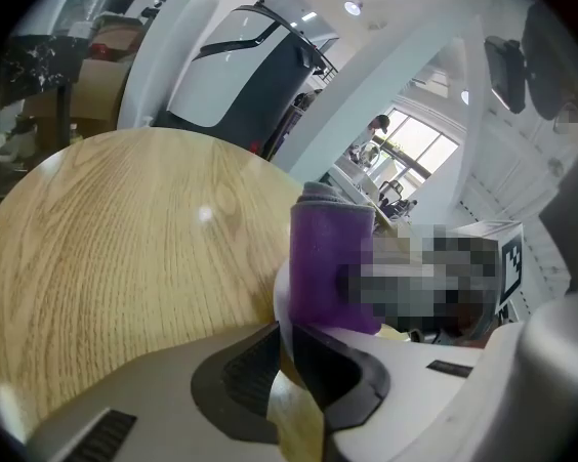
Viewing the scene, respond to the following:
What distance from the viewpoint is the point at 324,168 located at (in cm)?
81.0

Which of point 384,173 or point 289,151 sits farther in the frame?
point 384,173

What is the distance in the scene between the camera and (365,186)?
1.78 metres

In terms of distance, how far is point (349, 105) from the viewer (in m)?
0.57

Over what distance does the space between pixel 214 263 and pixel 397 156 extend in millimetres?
7010

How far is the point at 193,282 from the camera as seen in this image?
8.7 cm

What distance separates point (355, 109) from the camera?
1.935ft

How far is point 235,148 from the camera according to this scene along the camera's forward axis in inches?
12.33

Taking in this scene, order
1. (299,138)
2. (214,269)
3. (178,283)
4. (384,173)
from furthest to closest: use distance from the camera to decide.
(384,173) > (299,138) > (214,269) > (178,283)

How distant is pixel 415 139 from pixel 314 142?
6568 millimetres

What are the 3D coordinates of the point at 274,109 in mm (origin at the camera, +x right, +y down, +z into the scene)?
(-93, -767, 843)

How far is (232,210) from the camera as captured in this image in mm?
162

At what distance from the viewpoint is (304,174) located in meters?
0.80

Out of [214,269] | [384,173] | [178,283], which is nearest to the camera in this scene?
[178,283]

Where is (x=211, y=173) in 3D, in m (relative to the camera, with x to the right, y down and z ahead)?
(-0.101, -0.076, 0.187)

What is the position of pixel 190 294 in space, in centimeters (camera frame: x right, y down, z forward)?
(-6.1, 3.8, 8.1)

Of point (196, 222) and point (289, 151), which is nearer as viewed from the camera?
point (196, 222)

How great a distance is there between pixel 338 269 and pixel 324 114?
2.610 feet

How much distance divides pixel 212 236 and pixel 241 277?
43 millimetres

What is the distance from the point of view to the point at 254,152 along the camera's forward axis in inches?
38.94

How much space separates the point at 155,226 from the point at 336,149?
840mm

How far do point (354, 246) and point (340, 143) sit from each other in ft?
2.60

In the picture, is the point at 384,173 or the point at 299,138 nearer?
the point at 299,138
